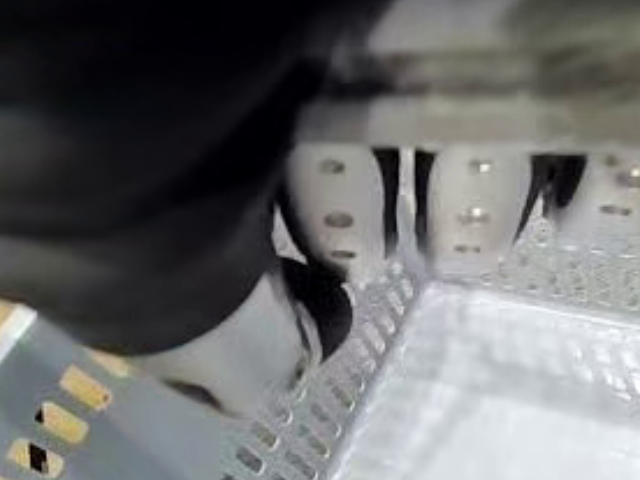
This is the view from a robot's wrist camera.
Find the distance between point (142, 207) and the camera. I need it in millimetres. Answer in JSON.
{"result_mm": 62}
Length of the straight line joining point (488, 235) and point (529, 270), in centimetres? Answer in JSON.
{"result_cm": 25}
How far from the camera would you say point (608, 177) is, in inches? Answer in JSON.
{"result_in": 3}
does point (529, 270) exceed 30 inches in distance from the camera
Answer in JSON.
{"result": false}
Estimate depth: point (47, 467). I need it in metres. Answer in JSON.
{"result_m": 0.21}
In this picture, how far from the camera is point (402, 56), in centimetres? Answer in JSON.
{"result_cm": 6}
